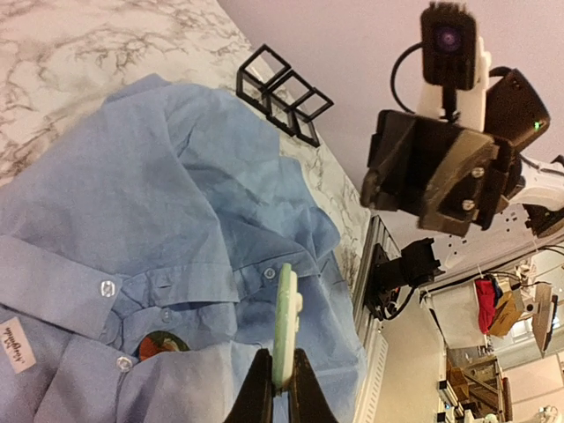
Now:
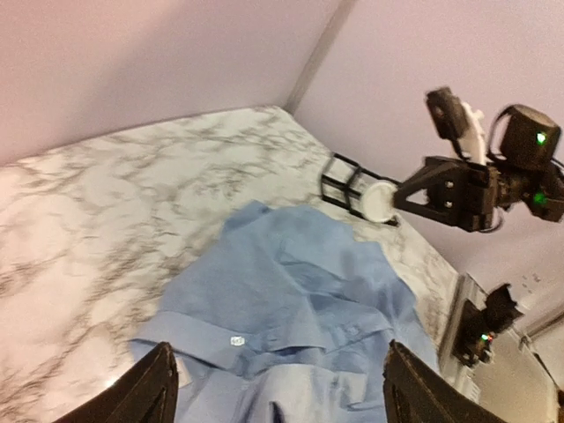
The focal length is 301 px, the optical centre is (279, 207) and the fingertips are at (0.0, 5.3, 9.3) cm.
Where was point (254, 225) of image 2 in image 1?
[151, 97]
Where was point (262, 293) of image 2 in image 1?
[149, 210]
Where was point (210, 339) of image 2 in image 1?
[65, 286]
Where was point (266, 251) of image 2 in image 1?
[163, 141]
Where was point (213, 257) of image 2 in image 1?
[79, 144]
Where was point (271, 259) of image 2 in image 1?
[169, 156]
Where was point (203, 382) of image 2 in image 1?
[56, 359]
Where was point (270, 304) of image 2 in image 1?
[161, 229]
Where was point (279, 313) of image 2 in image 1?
[174, 244]
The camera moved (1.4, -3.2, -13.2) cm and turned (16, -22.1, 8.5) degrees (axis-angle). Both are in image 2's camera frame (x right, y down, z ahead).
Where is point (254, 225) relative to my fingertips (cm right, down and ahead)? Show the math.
Match in image 1: (151, 97)
Lens distortion: too large to triangulate
Depth by eye ≈ 35.3 cm
Right of the camera = (x - centre x) * depth / focal length = (254 - 279) * 35.3 / 301 = -2.9 cm
Down from the camera = (y - centre y) * depth / focal length = (225 - 207) * 35.3 / 301 = 2.1 cm
Offset = (right, down, depth) - fingertips = (-2.9, 2.1, 35.3) - (0.0, 5.3, 9.3) = (-2.9, -3.2, 26.0) cm
Is that point where the fingertips would close? no
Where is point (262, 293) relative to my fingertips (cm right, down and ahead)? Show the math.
Match in image 1: (149, 210)
Lens distortion: too large to triangulate
Depth by eye ≈ 33.8 cm
Right of the camera ≈ -2.0 cm
Down from the camera ≈ 9.9 cm
Offset = (right, down, depth) - fingertips = (-2.0, 9.9, 33.8) - (0.0, 5.3, 9.3) = (-2.0, 4.6, 24.5) cm
Is that point where the fingertips would close? no
